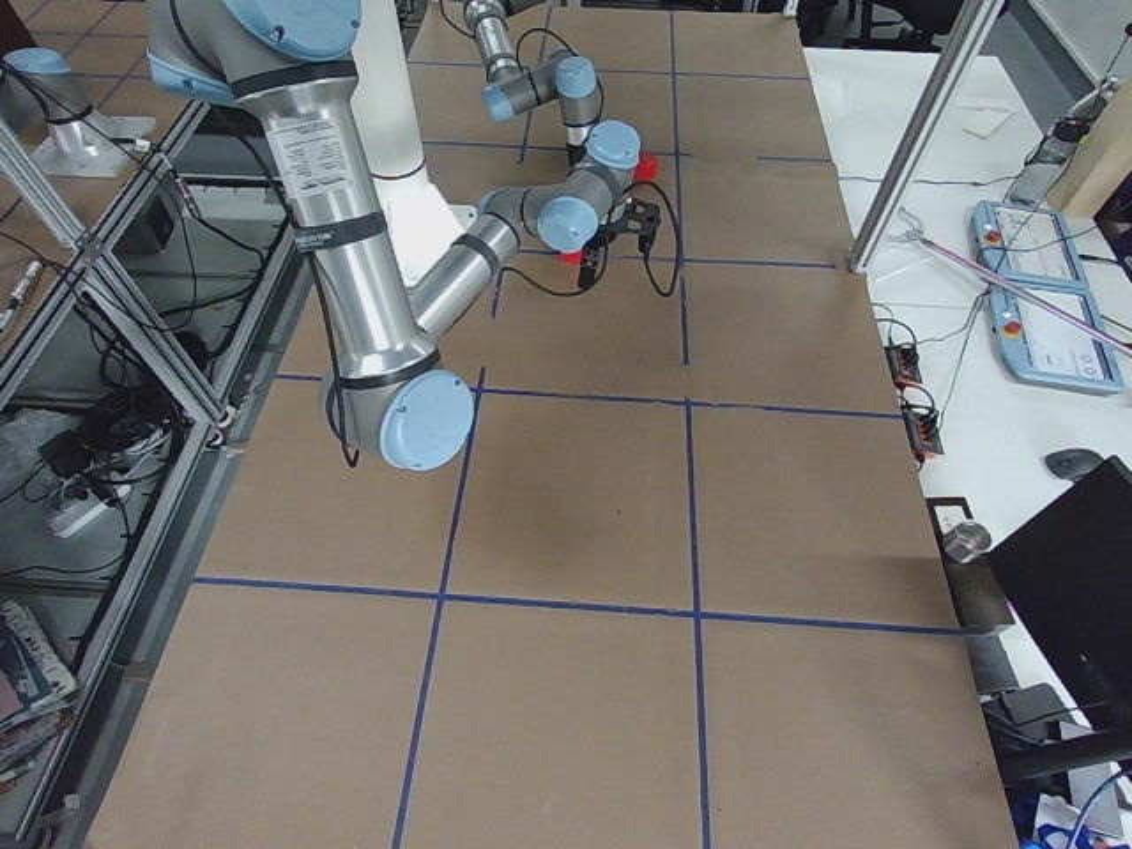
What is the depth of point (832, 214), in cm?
156.3
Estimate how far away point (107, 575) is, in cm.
178.9
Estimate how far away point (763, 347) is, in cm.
131.9
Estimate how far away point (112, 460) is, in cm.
195.8
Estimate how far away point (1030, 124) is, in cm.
195.4
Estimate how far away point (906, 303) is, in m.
1.542
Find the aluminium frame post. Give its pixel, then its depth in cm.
(973, 29), 101.6 cm
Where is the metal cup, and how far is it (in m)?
(964, 542), 1.088 m
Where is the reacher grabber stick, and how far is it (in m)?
(956, 259), 1.610 m
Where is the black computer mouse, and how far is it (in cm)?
(1074, 462), 125.7 cm
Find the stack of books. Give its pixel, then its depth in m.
(48, 690), 1.548 m
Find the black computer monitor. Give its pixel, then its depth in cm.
(1069, 568), 85.2 cm
